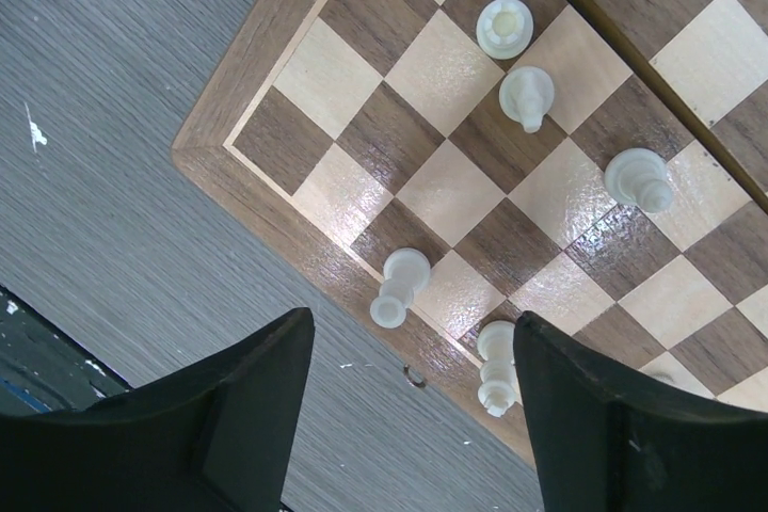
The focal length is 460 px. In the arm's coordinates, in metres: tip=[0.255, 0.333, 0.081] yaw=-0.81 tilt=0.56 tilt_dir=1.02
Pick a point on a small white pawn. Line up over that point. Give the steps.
Small white pawn: pixel (406, 267)
Spot straight below the gripper: (418, 292)
Error right in the image ~ -0.007 m
Error up in the image ~ 0.006 m
Image right, in the arm's axes = (cos(yaw), sin(yaw)) = (cos(-0.81), sin(-0.81)) = (0.689, -0.724)
Image up, in the arm's axes = (-sin(yaw), cos(yaw)) = (0.724, 0.689)
Move = error right * image right + error up * image up = -0.007 * (0.689, -0.724) + 0.006 * (0.724, 0.689) = (0.000, 0.009) m
New position = tip + move = (0.255, 0.333) + (0.000, 0.009) = (0.255, 0.342) m
Length of the move = sqrt(0.000**2 + 0.009**2) = 0.009 m
Lined up before the move (within 0.02 m)? 0.009 < 0.02, so yes
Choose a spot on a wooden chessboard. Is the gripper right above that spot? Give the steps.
Wooden chessboard: pixel (350, 143)
Spot straight below the gripper: (418, 292)
Error right in the image ~ -0.029 m
Error up in the image ~ 0.051 m
Image right, in the arm's axes = (cos(yaw), sin(yaw)) = (cos(-0.81), sin(-0.81)) = (0.689, -0.724)
Image up, in the arm's axes = (-sin(yaw), cos(yaw)) = (0.724, 0.689)
Move = error right * image right + error up * image up = -0.029 * (0.689, -0.724) + 0.051 * (0.724, 0.689) = (0.017, 0.056) m
New position = tip + move = (0.255, 0.333) + (0.017, 0.056) = (0.272, 0.389) m
Length of the move = sqrt(0.017**2 + 0.056**2) = 0.059 m
Lined up (within 0.02 m)? 0.059 >= 0.02, so no
